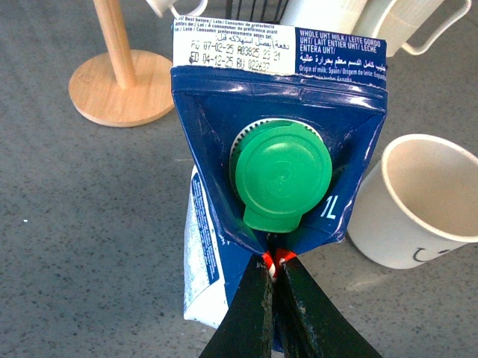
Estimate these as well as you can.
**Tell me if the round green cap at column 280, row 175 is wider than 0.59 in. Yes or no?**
Yes

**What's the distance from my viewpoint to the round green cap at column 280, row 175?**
I'd estimate 8.8 cm.

